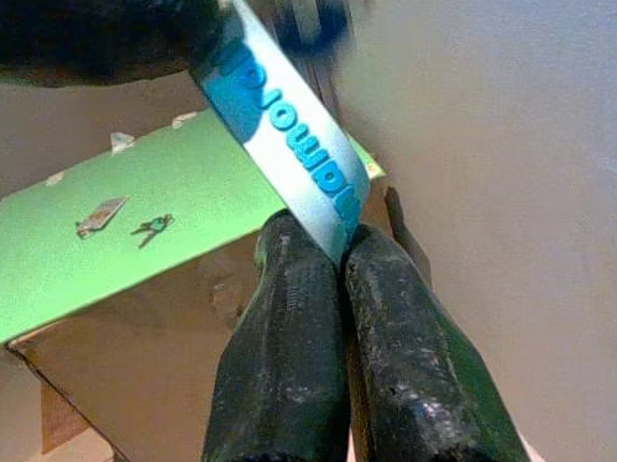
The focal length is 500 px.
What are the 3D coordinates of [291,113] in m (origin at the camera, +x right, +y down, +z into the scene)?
(-0.003, -0.020, 0.083)

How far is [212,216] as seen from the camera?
0.615 metres

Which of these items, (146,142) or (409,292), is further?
(146,142)

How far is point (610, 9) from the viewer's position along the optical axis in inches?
10.38

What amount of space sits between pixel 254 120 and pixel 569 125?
1.028ft

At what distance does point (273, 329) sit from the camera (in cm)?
6.4

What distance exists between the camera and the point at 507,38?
350 mm

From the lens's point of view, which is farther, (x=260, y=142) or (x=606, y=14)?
(x=606, y=14)

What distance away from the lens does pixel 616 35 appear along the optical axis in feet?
0.879

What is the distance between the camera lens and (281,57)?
8.5 centimetres

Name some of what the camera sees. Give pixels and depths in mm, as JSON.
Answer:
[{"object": "strap", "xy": [287, 140], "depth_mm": 84}]

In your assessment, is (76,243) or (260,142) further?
(76,243)

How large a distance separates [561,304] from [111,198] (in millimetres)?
615

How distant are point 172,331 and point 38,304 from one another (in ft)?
0.548

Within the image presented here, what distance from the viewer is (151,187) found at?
728 millimetres

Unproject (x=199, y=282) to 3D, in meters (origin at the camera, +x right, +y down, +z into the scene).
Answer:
(-0.129, 0.061, 0.585)

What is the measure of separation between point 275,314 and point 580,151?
33.4 centimetres

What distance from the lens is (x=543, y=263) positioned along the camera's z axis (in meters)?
0.445
